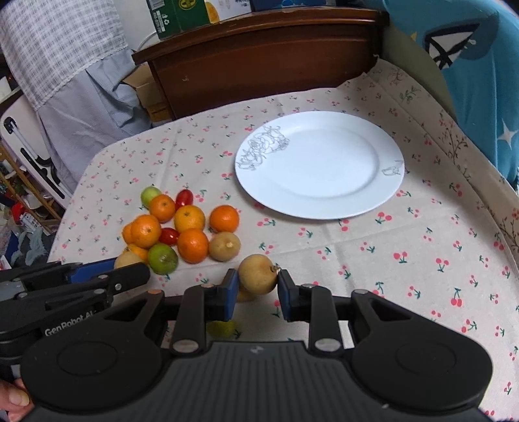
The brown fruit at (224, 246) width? About 3 cm.
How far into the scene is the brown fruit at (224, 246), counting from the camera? About 21 cm.
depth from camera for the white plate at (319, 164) About 28 cm.
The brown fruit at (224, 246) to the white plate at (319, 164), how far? About 15 cm.
